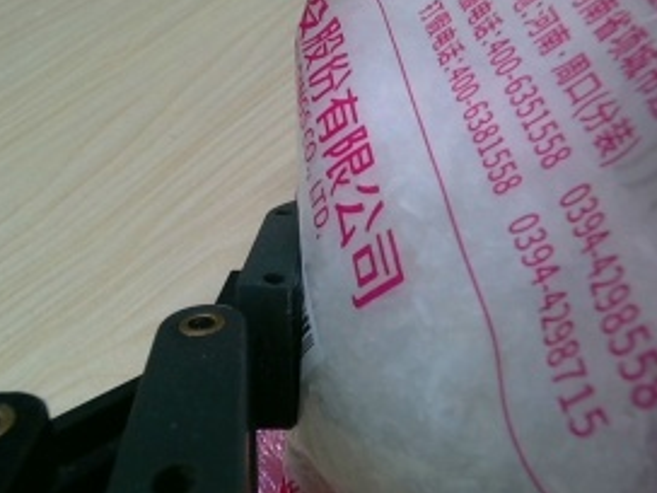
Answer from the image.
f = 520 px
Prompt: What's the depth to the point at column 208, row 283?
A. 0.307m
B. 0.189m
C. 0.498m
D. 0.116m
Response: B

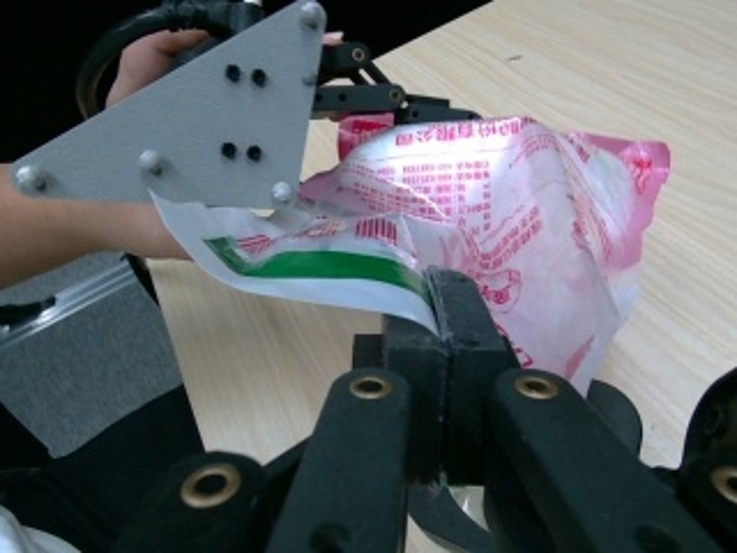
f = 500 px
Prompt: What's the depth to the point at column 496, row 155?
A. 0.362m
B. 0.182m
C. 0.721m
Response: B

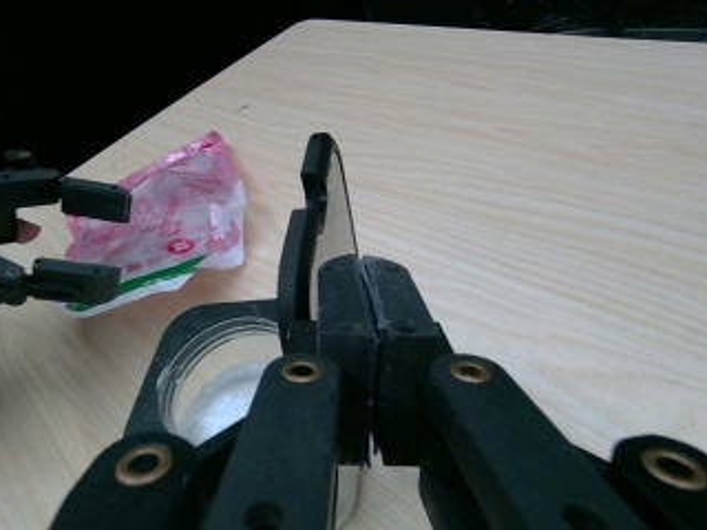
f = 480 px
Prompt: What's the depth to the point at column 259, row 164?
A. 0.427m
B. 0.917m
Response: A

